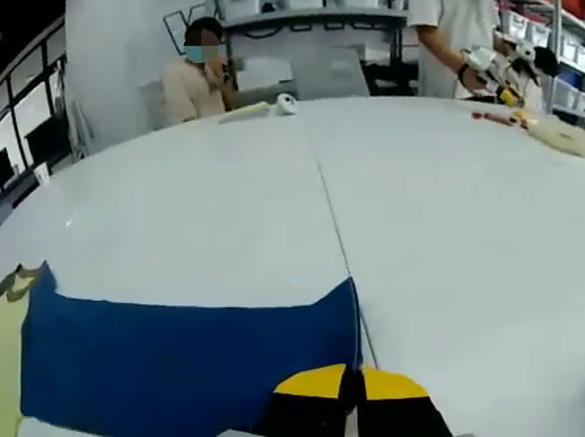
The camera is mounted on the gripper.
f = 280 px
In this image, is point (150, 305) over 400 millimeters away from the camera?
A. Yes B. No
B
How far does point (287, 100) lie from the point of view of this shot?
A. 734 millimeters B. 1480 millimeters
A
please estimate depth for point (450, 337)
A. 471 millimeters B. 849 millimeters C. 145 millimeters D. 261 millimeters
C
